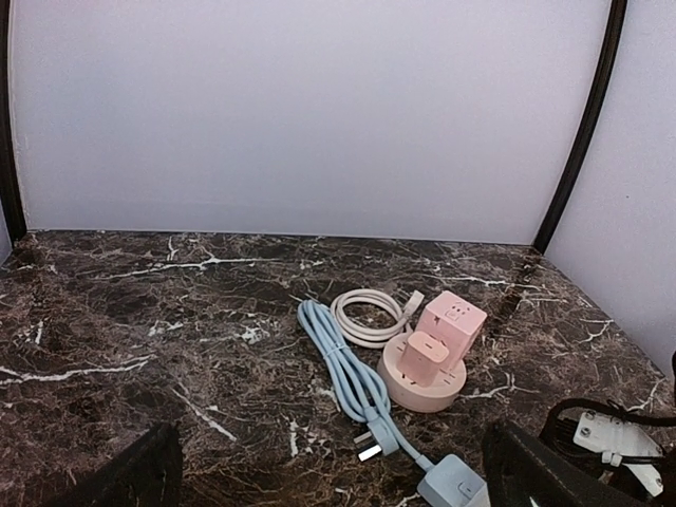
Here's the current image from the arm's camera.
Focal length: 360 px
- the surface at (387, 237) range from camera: 736 mm
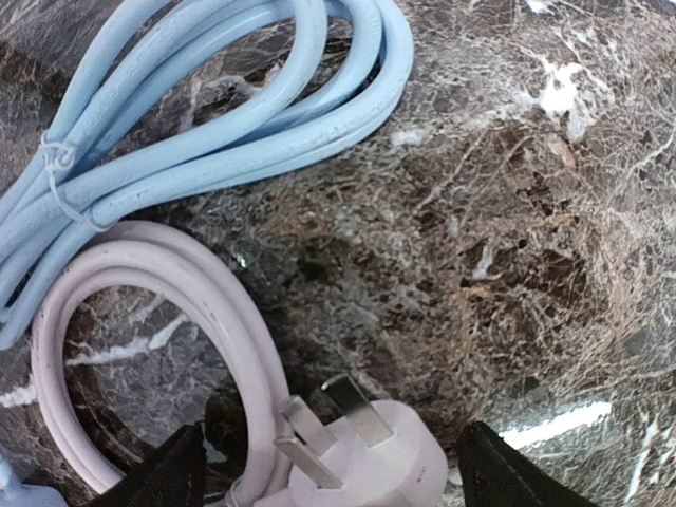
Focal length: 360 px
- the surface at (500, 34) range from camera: 91 mm
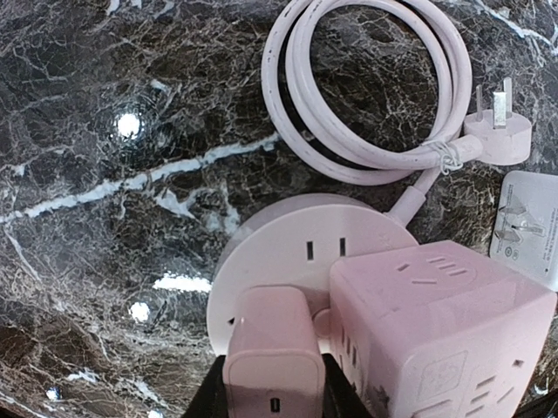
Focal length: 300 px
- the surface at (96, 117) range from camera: 123 mm
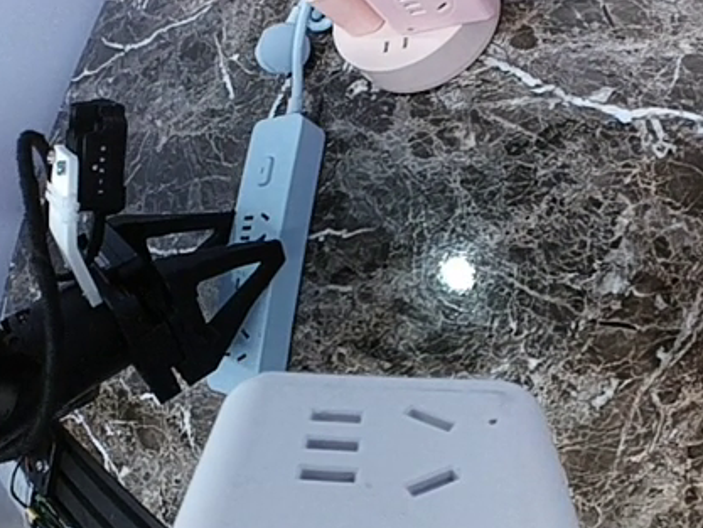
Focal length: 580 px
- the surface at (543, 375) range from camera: 252 mm
